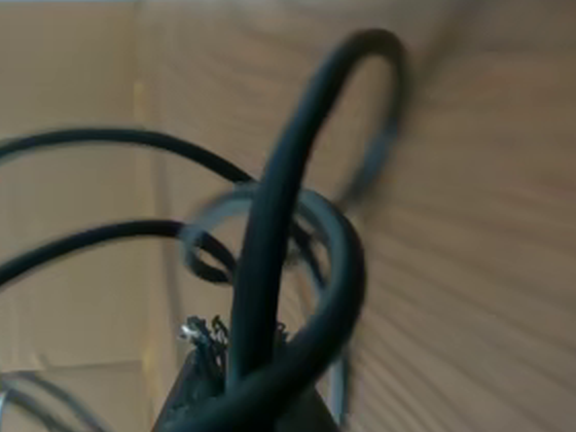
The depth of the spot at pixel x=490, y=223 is 13.4 cm.
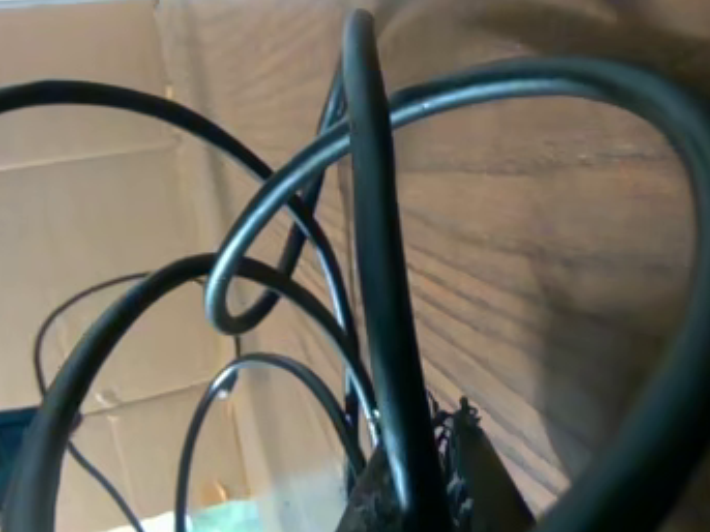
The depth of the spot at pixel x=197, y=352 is 112.0 cm.
